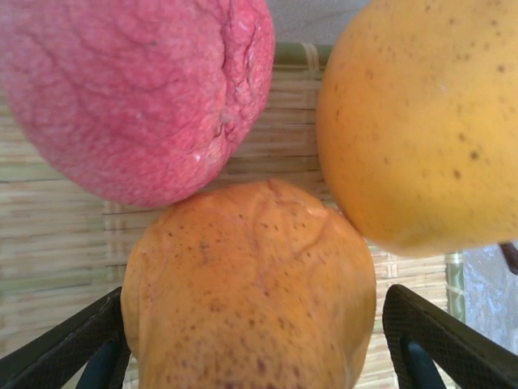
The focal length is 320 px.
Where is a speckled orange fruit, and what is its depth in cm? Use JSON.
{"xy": [247, 292], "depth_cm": 6.2}
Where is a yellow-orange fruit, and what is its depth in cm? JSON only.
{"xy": [421, 121], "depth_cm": 6.9}
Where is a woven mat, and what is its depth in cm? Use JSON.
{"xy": [57, 235], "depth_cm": 9.8}
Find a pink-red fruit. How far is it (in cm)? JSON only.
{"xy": [137, 89], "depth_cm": 5.9}
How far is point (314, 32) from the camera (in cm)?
13.1
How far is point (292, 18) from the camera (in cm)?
12.9
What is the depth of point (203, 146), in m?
0.070
